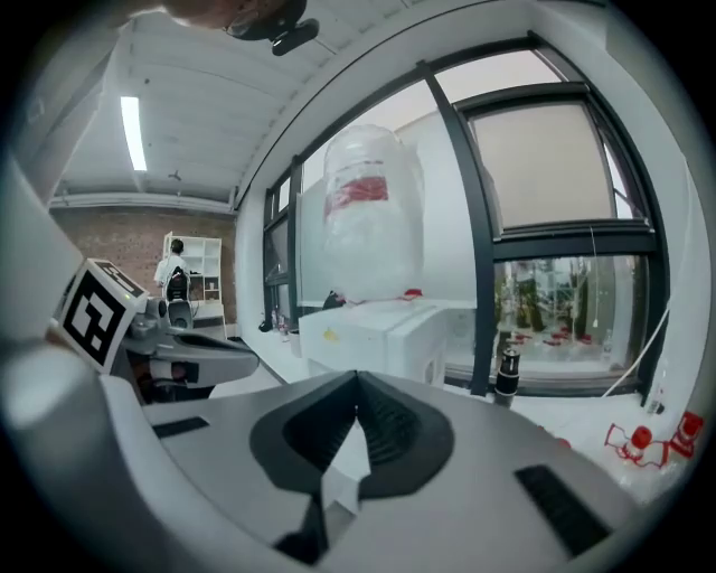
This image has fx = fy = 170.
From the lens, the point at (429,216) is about 85.2 cm away.
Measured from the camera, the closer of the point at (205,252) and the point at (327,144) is the point at (327,144).
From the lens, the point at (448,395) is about 7.0 cm away.
